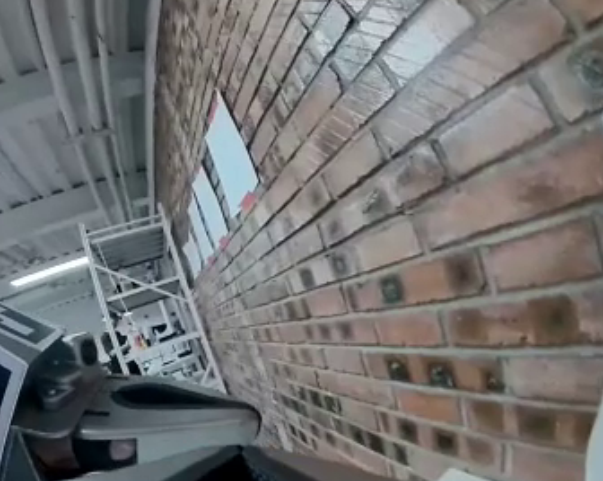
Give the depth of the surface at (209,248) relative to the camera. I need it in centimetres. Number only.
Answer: 112.0
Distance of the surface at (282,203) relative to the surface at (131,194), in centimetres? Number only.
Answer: 278.5
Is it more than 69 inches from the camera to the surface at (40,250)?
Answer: Yes
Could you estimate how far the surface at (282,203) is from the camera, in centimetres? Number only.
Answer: 57.6
